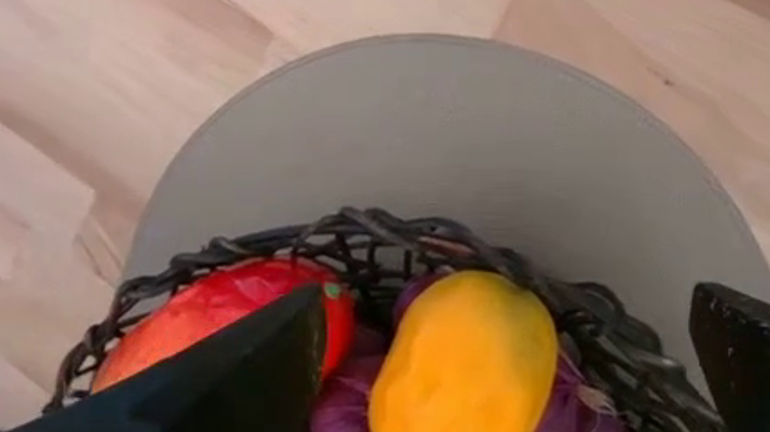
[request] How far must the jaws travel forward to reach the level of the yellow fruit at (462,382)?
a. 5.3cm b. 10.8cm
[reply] a. 5.3cm
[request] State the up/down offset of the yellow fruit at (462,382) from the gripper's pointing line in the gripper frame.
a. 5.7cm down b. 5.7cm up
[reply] a. 5.7cm down
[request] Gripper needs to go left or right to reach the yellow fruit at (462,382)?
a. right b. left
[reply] b. left
